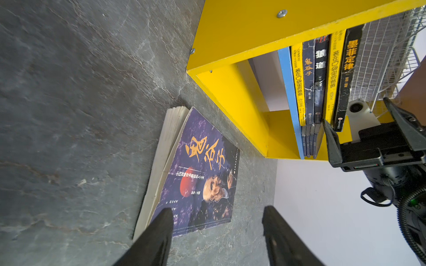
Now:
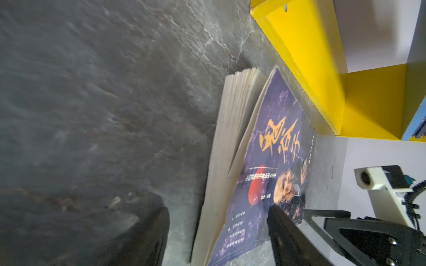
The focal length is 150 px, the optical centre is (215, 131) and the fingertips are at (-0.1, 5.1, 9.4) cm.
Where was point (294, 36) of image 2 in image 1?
[219, 87]
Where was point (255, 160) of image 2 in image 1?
[183, 162]
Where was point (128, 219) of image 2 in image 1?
[90, 196]
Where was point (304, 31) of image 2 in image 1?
[227, 84]
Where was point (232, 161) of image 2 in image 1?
[166, 161]
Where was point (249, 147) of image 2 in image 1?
[176, 151]
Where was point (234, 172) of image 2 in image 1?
[167, 168]
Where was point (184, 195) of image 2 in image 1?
[132, 186]
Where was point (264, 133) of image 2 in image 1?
[189, 145]
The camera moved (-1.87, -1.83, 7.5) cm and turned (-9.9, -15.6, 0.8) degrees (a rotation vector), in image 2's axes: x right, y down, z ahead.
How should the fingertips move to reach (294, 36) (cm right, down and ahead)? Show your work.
In image 1: (219, 87)
Lens distortion: small
With the camera's turn undone = (219, 87) rotated by (9.9, 15.6, -0.8) degrees = (262, 54)
Shift in x = 262 - 294 = -32 px
Pixels from centre = 262 - 215 = 47 px
Depth = (focal length * move right - pixels from centre * move ahead) / shift = (150 * (-1.87) - 47 * 7.5) / (-32) = (-280.5 - 352.5) / (-32) = -633 / (-32) = 19.8 cm
Right of the camera ~ 10.4 cm
Down from the camera ~ -11.7 cm
From the fingertips = (right, down, depth) - fingertips = (10.4, -11.7, 19.8) - (-0.1, 5.1, 9.4) = (10.5, -16.8, 10.4) cm
Is that point where the fingertips would close? no
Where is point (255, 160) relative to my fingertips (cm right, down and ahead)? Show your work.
In image 1: (183, 162)
Lens distortion: small
With the camera's turn undone = (183, 162) rotated by (9.9, 15.6, -0.8) degrees = (225, 135)
Shift in x = 225 - 255 = -30 px
Pixels from centre = 225 - 215 = 10 px
Depth = (focal length * move right - pixels from centre * move ahead) / shift = (150 * (-1.87) - 10 * 7.5) / (-30) = (-280.5 - 75) / (-30) = -355.5 / (-30) = 11.8 cm
Right of the camera = (x - centre x) * depth / focal length = (255 - 215) * 11.8 / 150 = 3.1 cm
Down from the camera = (y - centre y) * depth / focal length = (160 - 131) * 11.8 / 150 = 2.3 cm
From the fingertips = (right, down, depth) - fingertips = (3.1, 2.3, 11.8) - (-0.1, 5.1, 9.4) = (3.2, -2.8, 2.4) cm
Is that point where the fingertips would close? no
